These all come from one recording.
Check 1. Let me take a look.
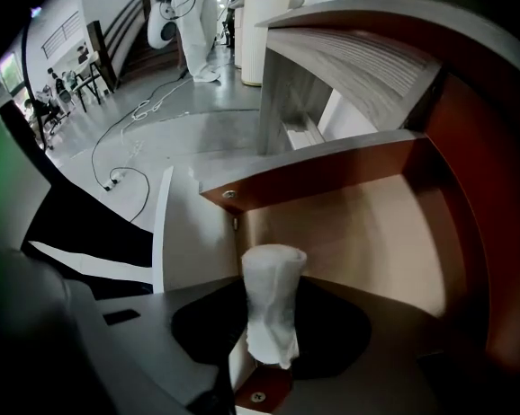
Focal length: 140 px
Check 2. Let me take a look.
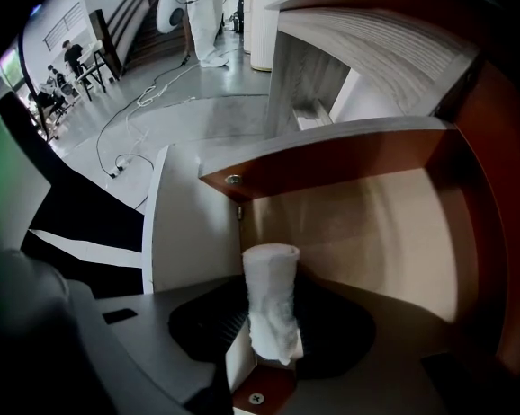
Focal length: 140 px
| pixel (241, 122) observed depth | 0.73 m. |
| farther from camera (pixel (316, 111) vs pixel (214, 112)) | Pixel (214, 112). |
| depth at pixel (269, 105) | 0.59 m. |
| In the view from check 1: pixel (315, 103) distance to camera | 0.58 m. |
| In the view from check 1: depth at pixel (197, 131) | 0.70 m. |
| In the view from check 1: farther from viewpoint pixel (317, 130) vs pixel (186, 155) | Pixel (186, 155). |
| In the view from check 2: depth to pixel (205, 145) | 0.79 m. |
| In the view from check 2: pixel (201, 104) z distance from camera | 0.59 m. |
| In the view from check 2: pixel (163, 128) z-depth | 0.66 m. |
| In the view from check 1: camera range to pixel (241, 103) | 0.68 m. |
